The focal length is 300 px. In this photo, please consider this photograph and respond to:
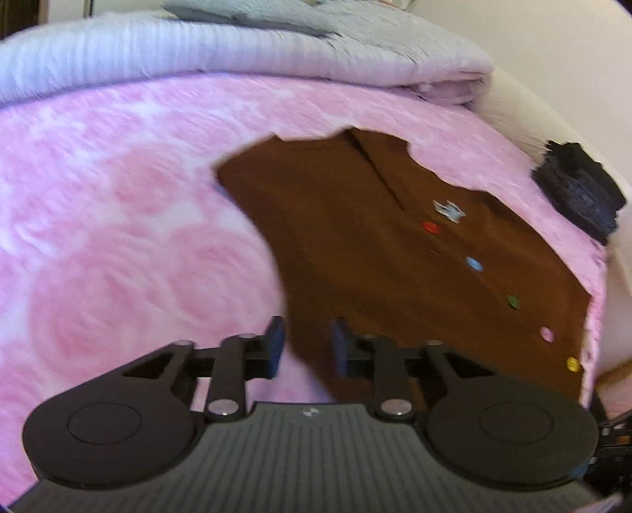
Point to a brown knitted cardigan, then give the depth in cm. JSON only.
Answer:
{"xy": [375, 256], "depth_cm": 27.9}

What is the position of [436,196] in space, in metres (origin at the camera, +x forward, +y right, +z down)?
(0.397, 0.184, -0.081)

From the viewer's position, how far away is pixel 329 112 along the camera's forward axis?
521 mm

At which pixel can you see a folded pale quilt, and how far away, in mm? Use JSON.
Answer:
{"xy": [197, 43], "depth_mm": 429}

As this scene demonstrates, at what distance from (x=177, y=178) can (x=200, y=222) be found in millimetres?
74

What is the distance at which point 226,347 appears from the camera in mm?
91

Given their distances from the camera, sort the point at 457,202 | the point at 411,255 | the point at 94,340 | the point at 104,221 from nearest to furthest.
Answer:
1. the point at 94,340
2. the point at 104,221
3. the point at 411,255
4. the point at 457,202

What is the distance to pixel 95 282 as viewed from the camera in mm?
193

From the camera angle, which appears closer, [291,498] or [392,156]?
[291,498]

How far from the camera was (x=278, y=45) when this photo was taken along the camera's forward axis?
0.518 metres

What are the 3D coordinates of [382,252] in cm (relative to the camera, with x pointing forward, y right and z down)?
(28.5, 7.1, 0.0)

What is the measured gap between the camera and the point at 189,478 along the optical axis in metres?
0.037

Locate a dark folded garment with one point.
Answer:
[581, 193]

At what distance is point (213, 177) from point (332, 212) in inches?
5.41

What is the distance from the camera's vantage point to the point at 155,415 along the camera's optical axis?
5.2cm

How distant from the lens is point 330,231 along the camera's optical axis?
287mm

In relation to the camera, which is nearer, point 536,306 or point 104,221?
point 104,221

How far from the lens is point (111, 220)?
234 mm

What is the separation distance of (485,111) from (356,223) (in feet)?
4.000

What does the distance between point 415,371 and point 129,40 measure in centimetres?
63.3
